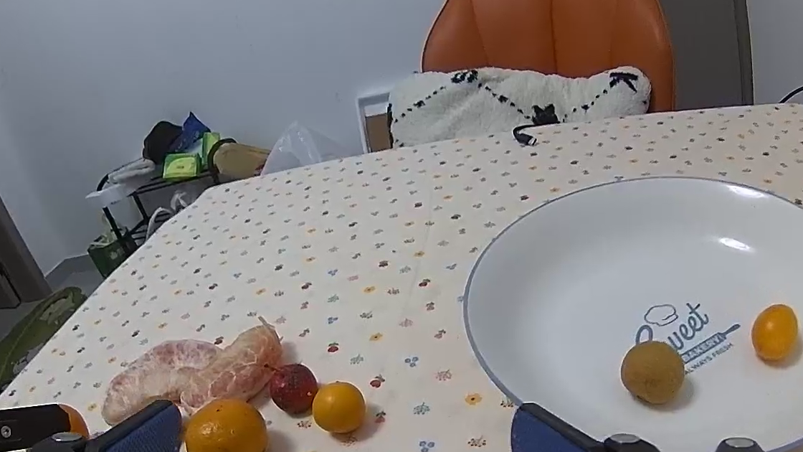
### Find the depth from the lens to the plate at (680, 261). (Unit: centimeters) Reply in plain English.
The distance from the camera to the plate at (680, 261) is 25.8 cm.

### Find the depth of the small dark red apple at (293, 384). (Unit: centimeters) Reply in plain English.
The distance from the camera to the small dark red apple at (293, 384) is 26.7 cm.

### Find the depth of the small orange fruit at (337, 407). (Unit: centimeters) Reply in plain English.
The distance from the camera to the small orange fruit at (337, 407) is 24.2 cm.

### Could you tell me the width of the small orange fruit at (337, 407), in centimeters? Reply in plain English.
In reality, the small orange fruit at (337, 407) is 2.5 cm wide.

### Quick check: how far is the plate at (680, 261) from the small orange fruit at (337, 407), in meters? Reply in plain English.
The actual distance between the plate at (680, 261) and the small orange fruit at (337, 407) is close to 0.204 m.

